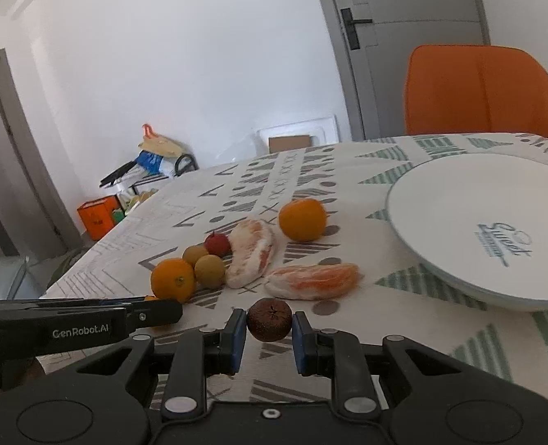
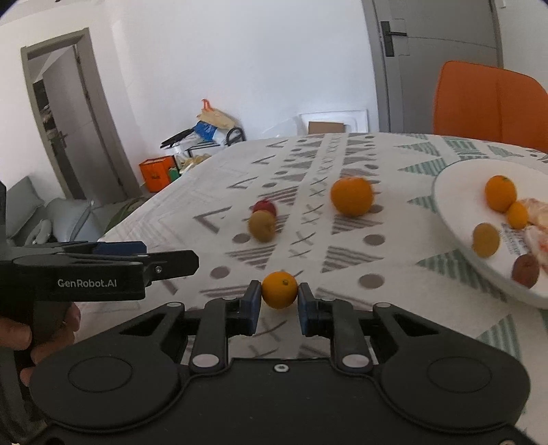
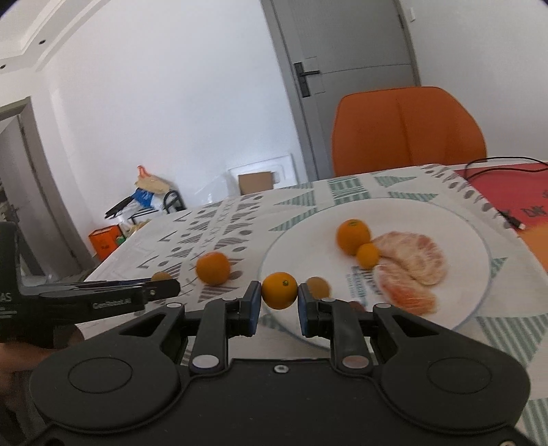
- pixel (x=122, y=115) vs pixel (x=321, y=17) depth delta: 44.0 cm
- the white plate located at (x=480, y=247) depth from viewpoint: 16.9 cm
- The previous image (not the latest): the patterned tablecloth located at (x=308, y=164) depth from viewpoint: 36.2 cm
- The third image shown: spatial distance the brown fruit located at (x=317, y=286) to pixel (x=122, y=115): 214.1 cm
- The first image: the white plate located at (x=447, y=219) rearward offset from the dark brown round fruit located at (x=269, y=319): 10.5 cm
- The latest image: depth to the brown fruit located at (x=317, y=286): 20.8 cm
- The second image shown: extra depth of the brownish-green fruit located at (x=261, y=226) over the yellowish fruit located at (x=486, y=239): 8.1 cm
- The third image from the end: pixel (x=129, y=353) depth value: 7.4 cm
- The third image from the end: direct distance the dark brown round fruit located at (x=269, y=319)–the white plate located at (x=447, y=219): 18.7 cm
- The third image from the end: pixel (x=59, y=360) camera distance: 19.7 cm
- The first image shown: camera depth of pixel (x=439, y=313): 16.3 cm
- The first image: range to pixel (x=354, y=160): 40.2 cm
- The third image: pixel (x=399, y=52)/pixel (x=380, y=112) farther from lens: pixel (x=399, y=52)
